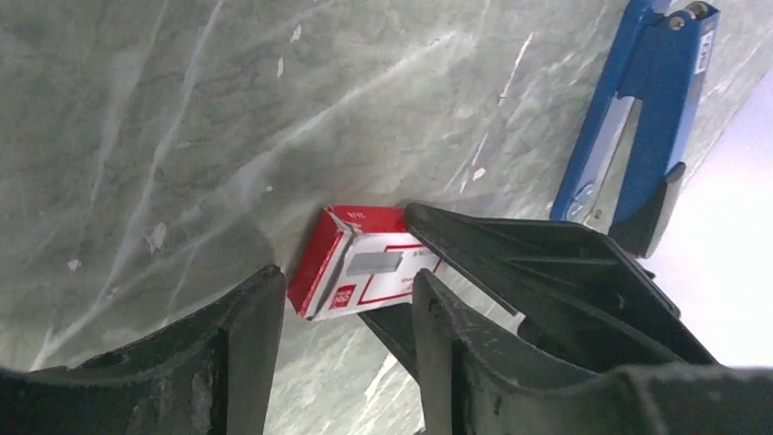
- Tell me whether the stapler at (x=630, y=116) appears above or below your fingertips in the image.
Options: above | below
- above
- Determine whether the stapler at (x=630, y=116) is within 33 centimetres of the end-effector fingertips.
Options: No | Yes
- Yes
